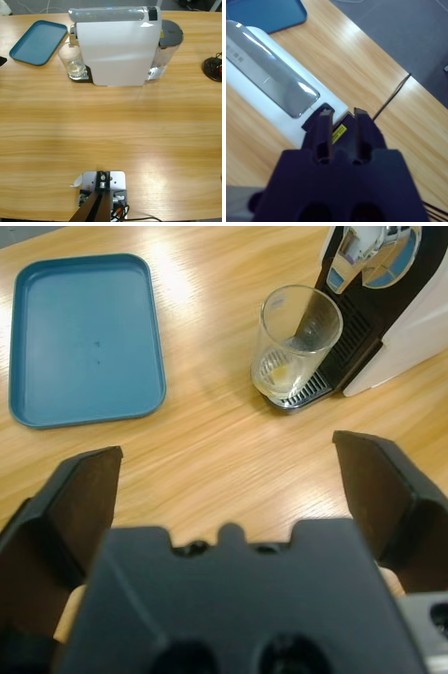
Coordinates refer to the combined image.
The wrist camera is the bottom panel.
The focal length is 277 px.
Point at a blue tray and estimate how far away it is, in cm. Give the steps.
Pixel: (88, 338)
Opposite edges: (10, 348), (158, 330)
Size in pixels = √((158 − 10)² + (348 − 330)²) = 149 px
True size ≈ 17.0 cm
Depth = focal length × true size / size in pixels = 277 × 17.0 / 149 = 31.6 cm
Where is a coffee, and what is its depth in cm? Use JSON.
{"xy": [278, 375], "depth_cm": 26.5}
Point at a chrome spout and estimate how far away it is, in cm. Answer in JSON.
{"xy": [367, 248], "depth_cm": 17.9}
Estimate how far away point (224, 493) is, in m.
0.30
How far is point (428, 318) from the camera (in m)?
0.22
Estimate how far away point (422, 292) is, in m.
0.19
